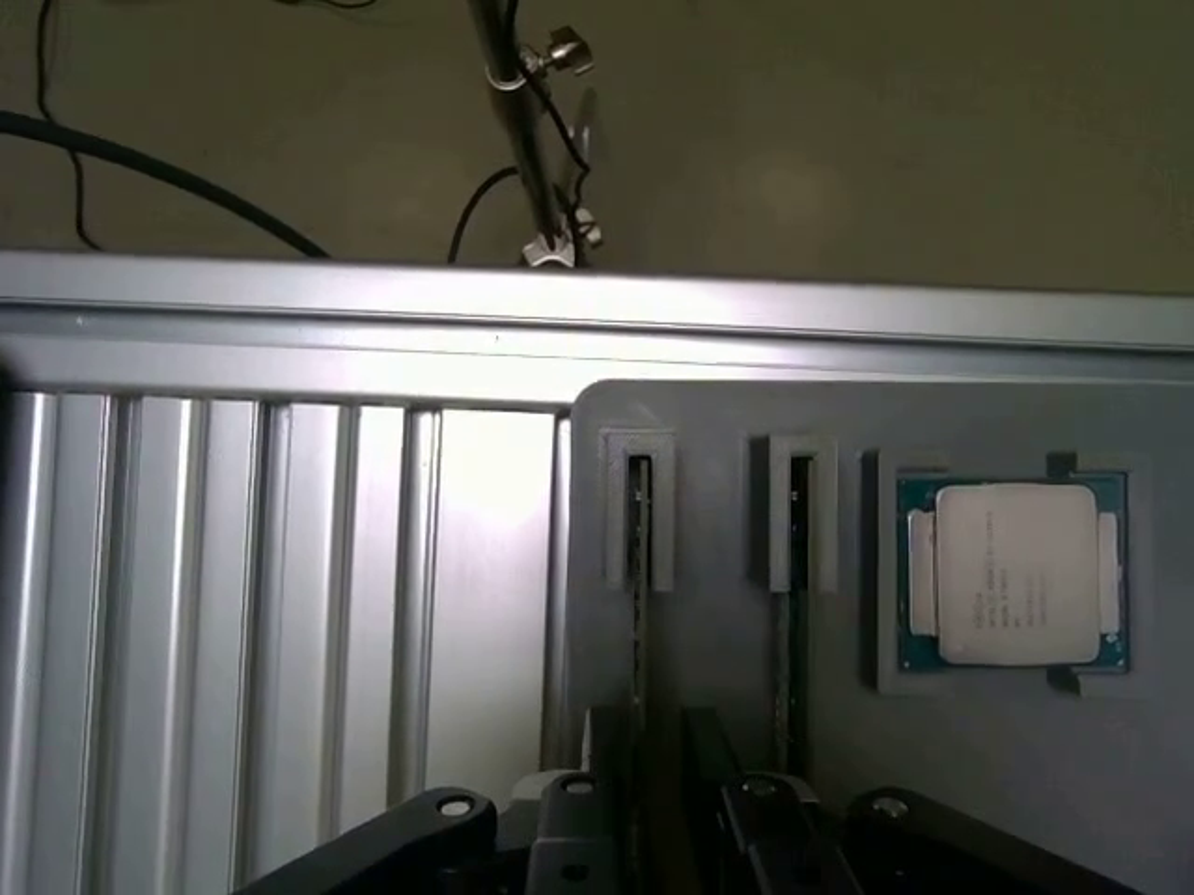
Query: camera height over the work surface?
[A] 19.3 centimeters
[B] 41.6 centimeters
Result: A
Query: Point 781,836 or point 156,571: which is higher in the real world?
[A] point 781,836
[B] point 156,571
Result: A
